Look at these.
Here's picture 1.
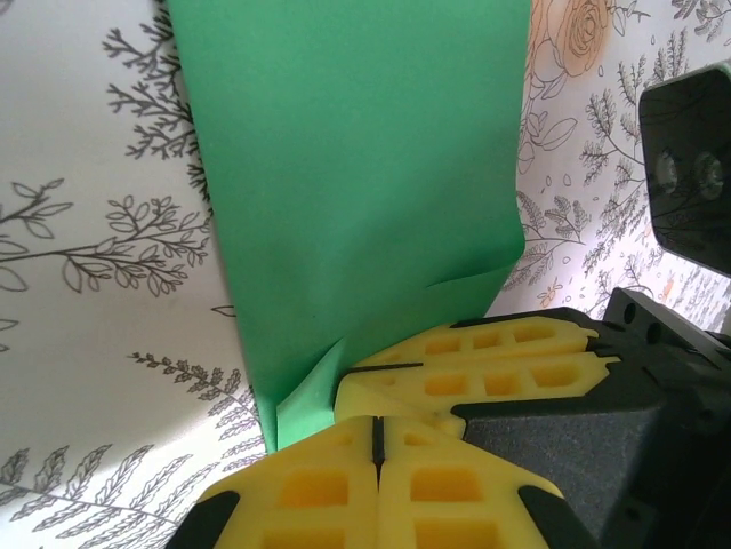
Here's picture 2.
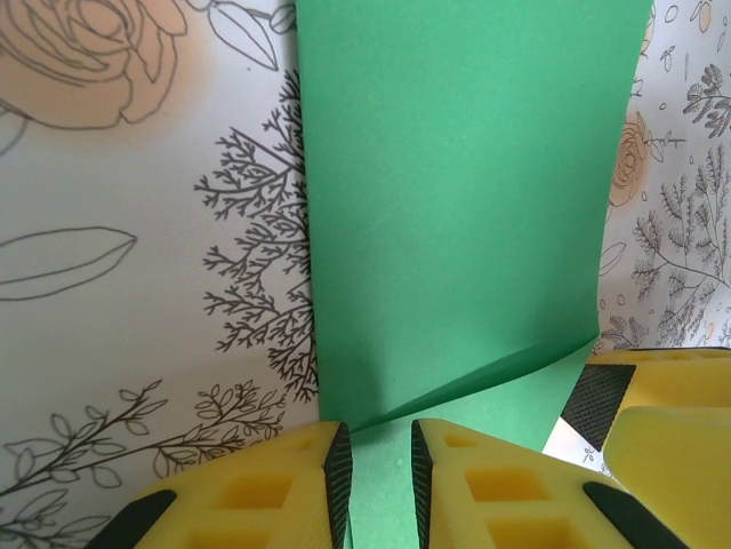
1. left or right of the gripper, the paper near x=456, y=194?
Right.
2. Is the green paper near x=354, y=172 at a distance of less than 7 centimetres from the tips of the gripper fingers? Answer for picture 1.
Yes.
